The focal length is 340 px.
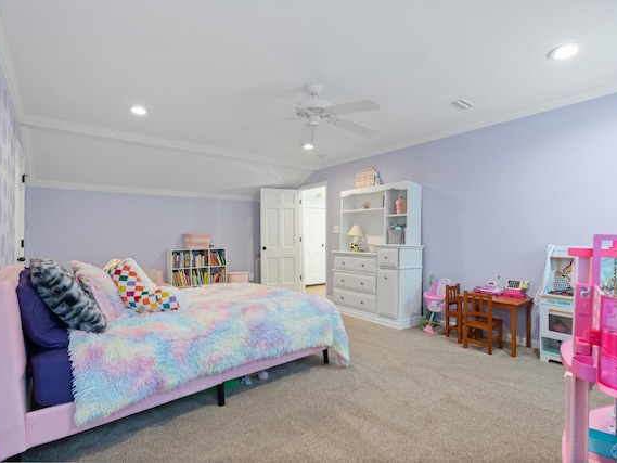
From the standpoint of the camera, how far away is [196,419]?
81.7 inches

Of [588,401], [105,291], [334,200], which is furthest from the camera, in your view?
[334,200]

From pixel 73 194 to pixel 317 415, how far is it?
4799 mm

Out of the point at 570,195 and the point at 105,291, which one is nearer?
the point at 105,291

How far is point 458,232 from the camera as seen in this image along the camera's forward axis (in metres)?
3.91

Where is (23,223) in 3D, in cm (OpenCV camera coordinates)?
(-356, -10, 433)

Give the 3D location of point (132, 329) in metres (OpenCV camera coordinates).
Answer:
(-1.05, 0.58, 2.06)

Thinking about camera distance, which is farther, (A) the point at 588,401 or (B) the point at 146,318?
(B) the point at 146,318

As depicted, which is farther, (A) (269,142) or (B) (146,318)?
(A) (269,142)

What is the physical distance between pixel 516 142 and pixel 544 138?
0.25 meters

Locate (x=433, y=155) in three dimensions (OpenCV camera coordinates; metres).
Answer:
(1.56, -0.95, 4.16)

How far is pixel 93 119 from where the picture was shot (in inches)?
142

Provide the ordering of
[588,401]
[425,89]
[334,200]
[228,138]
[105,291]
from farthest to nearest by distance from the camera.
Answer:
[334,200] → [228,138] → [425,89] → [105,291] → [588,401]

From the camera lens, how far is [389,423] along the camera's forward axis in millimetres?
1969

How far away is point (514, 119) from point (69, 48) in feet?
12.6

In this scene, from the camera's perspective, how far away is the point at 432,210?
4.18 metres

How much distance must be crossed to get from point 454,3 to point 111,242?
530 cm

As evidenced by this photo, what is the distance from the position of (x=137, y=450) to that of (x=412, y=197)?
3593mm

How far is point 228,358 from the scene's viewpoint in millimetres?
2221

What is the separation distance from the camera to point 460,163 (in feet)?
12.7

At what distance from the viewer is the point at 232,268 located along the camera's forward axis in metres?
6.38

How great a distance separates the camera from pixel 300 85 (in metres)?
2.79

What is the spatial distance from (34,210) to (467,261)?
5691mm
